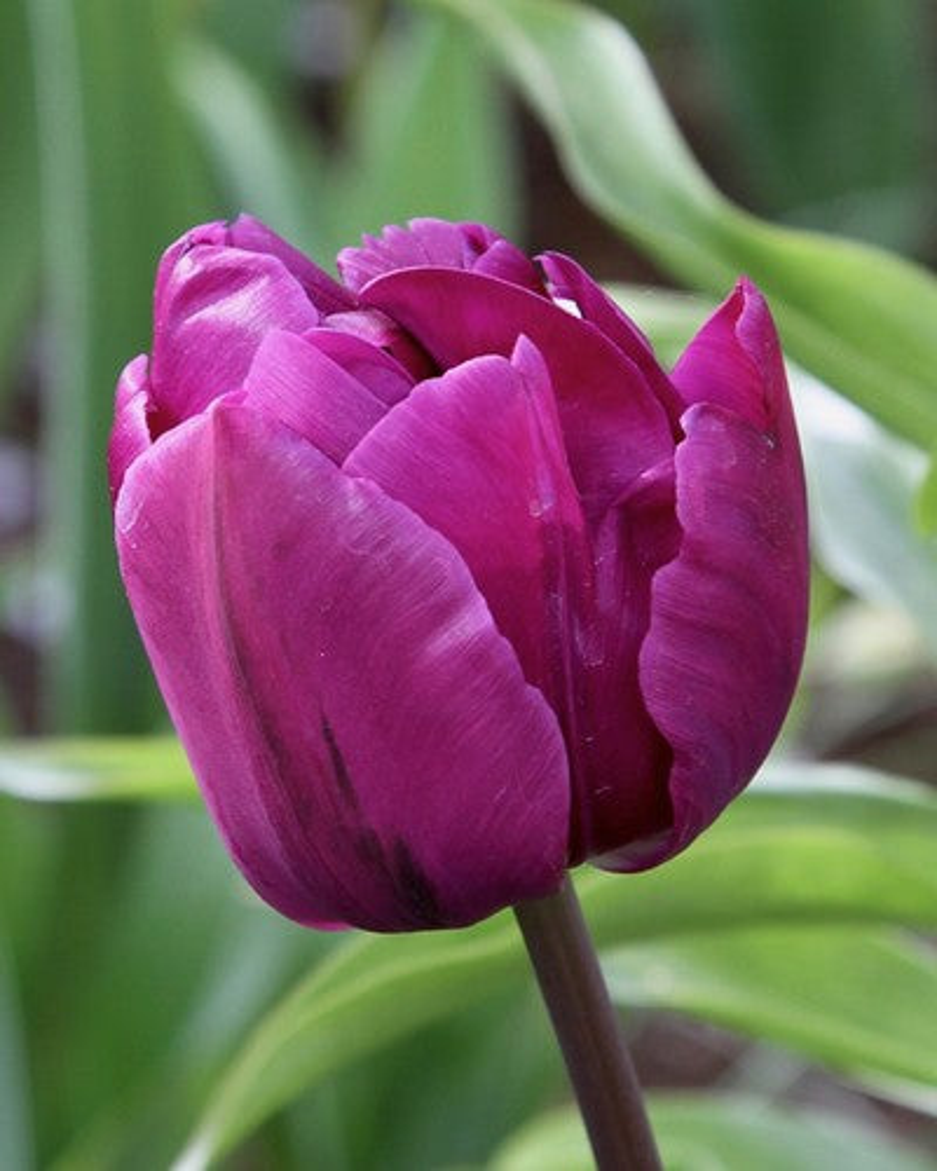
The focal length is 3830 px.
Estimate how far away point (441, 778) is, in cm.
33.0
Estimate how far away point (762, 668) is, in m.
0.342
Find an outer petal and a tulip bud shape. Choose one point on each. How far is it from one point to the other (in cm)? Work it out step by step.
Outer petal: pixel (338, 685), depth ≈ 32.7 cm
Tulip bud shape: pixel (453, 567), depth ≈ 32.6 cm
Gap across the image ≈ 1.4 cm
Depth gap = 32.7 - 32.6 = 0.1 cm
Distance = √(gap across the image² + depth gap²) = √(1.4² + 0.1²) = 1.4 cm
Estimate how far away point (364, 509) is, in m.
0.322
